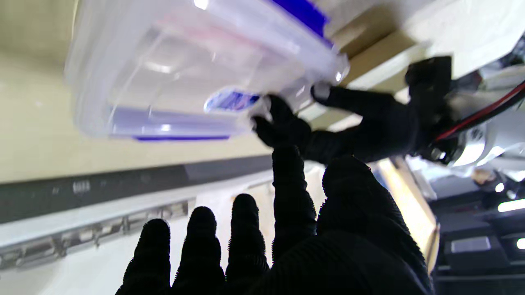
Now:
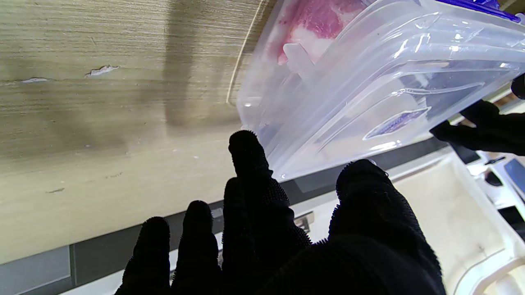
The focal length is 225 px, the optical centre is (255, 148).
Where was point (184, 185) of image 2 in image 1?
[23, 142]
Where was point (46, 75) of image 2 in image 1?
out of view
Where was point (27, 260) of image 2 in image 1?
out of view
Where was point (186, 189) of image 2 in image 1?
[27, 148]
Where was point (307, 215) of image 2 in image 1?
[188, 201]
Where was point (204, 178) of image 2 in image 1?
[54, 138]
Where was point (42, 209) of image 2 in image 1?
out of view
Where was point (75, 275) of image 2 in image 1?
out of view
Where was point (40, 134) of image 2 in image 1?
out of view
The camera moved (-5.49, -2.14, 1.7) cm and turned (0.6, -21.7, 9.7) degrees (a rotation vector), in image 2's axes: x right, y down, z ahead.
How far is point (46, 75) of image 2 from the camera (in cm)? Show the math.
Same point in image 1: out of view, so can't triangulate
Estimated depth ≈ 11.3 cm
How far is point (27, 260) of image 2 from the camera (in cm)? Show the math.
Same point in image 1: out of view, so can't triangulate
Estimated depth ≈ 35.4 cm
